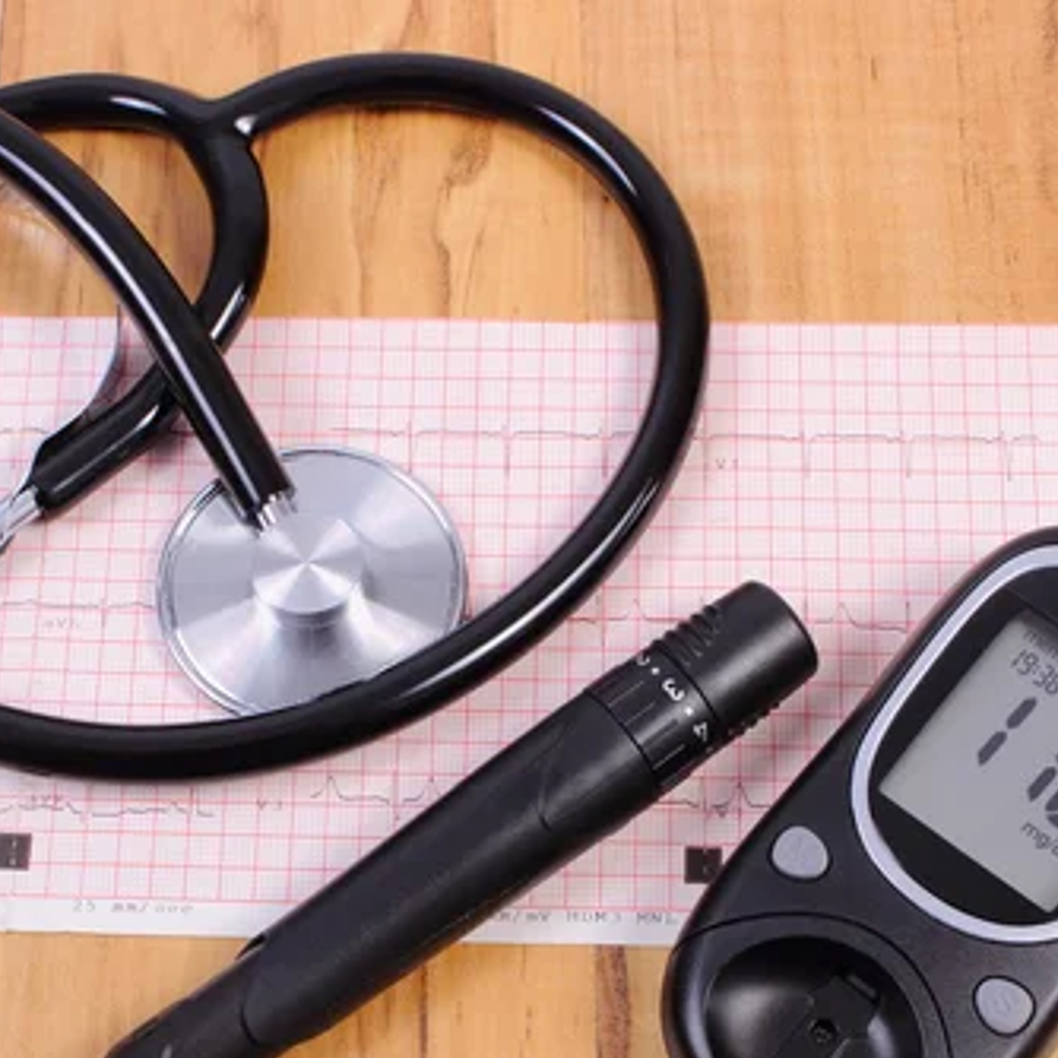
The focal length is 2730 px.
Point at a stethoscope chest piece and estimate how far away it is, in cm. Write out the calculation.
Location: (308, 584)
Edges: (166, 635), (454, 530)
Size in pixels = sqrt((454 - 166)^2 + (635 - 530)^2) = 307 px
Actual size: about 4.5 cm
Distance = focal length * actual size / size in pixels = 2730 * 4.5 / 307 = 40.0 cm
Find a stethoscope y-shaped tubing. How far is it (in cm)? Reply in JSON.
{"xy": [188, 378], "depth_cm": 37.9}
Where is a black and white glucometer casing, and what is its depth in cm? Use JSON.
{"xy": [967, 860], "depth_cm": 37.2}
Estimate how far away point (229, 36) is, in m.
0.442
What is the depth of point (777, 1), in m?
0.442
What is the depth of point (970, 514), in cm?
41.1
